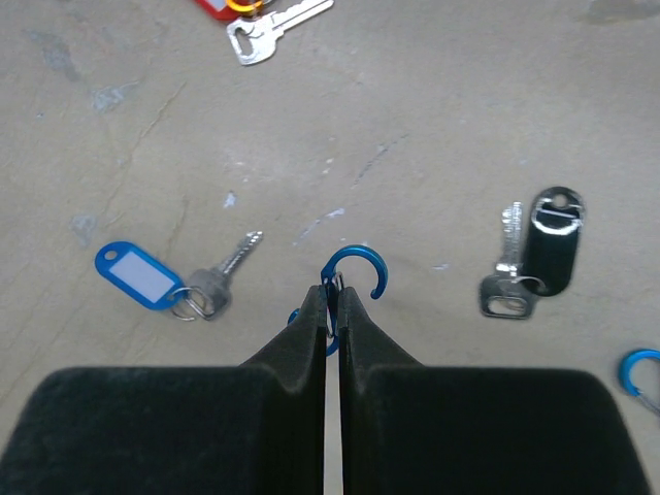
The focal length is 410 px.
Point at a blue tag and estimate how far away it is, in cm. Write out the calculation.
Location: (134, 270)
Edges: (102, 248), (176, 302)
Size in pixels = sqrt((176 - 102)^2 + (302 - 248)^2) = 92 px
Real size: about 4.8 cm
Depth = focal length * real size / size in pixels = 410 * 4.8 / 92 = 21.4 cm
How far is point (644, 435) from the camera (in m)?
0.178
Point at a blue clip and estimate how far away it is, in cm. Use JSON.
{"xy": [635, 356], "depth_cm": 17.3}
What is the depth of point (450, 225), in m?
0.188
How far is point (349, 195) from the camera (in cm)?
19.4
